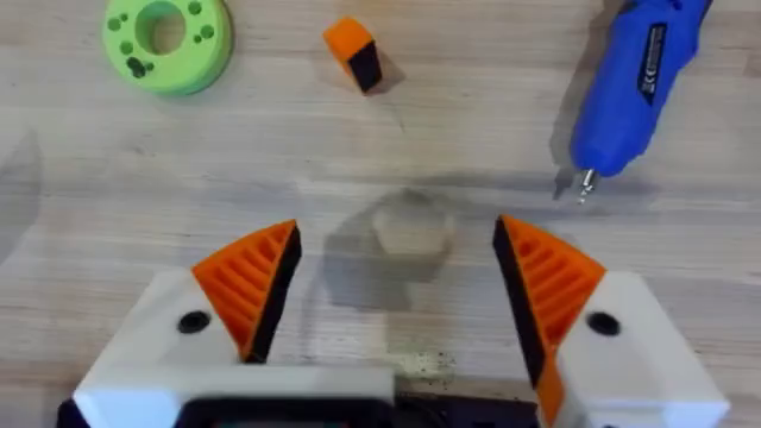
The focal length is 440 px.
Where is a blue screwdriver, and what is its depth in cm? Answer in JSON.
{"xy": [629, 82], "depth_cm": 27.2}
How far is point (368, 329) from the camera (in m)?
0.328
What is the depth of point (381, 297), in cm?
32.7
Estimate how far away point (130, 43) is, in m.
0.316
